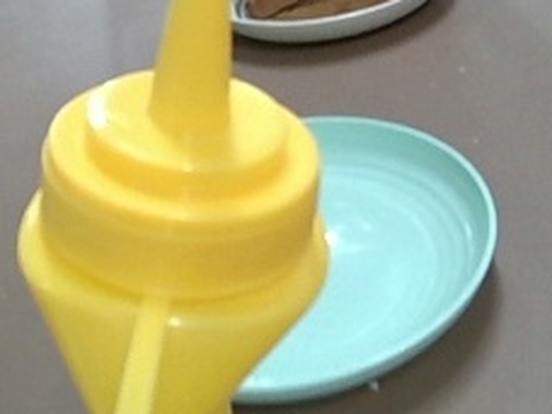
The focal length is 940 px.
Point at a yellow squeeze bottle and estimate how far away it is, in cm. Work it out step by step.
Location: (175, 248)
Edge pixels: (41, 306), (321, 282)
Size in the image = sqrt((321 - 41)^2 + (306 - 282)^2) = 281 px
True size: about 4.0 cm
Depth = focal length * true size / size in the image = 940 * 4.0 / 281 = 13.4 cm
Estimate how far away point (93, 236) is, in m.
0.128
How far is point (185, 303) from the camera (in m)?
0.128
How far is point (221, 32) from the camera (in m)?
0.132
